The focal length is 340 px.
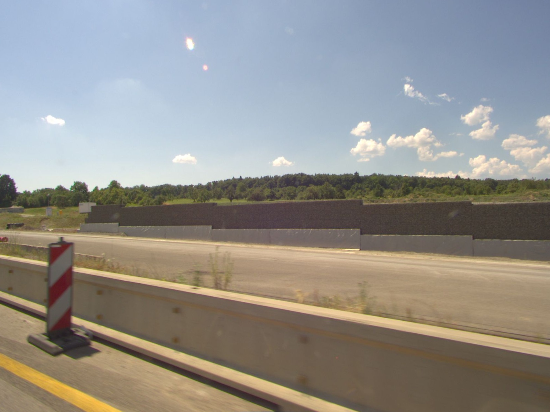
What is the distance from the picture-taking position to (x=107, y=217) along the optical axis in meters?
57.1

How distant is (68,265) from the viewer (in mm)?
4134

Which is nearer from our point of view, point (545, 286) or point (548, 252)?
point (545, 286)

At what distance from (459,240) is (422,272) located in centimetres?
1343

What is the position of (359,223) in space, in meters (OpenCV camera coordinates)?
(8.79, 1.76, 35.44)

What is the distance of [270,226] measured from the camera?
134ft

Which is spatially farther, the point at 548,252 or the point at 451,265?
the point at 548,252

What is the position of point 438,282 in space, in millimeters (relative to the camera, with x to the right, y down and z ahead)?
(7905, 3552, 16474)

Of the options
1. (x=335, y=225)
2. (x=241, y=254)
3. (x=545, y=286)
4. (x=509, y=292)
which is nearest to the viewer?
(x=509, y=292)

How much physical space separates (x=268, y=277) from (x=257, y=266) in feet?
12.6

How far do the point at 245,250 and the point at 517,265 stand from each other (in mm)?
21220

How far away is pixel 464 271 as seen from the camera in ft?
66.9

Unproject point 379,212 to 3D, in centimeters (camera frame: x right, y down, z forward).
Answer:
(1058, 61, 3445)

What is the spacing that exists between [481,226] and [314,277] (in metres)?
20.8

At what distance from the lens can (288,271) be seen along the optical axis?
19.0 m

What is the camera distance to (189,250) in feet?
96.9

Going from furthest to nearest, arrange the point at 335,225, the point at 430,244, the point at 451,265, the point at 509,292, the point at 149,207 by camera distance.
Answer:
the point at 149,207
the point at 335,225
the point at 430,244
the point at 451,265
the point at 509,292

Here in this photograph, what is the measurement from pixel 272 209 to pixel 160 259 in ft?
63.9

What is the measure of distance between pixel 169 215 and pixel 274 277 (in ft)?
120

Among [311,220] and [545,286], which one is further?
[311,220]

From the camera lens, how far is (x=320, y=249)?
33.6 m

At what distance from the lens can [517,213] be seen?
94.2ft

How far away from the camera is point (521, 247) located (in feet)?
92.8
